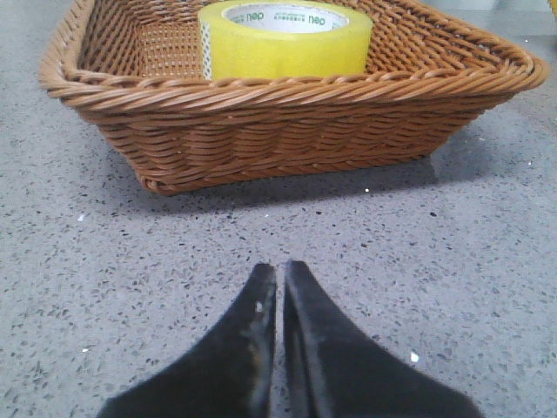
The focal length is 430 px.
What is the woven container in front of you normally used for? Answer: It is normally used for holding or carrying things.
Find the distance between the brown basket seen at column 287, row 131 and the camera. (Unit: cm) Answer: around 19.1 centimetres
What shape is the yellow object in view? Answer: It is round, like a short, wide cylinder.
Please report the distance between the lens and pixel column 439, row 63. (Unit: cm) Answer: around 27.4 centimetres
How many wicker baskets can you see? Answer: Just one.
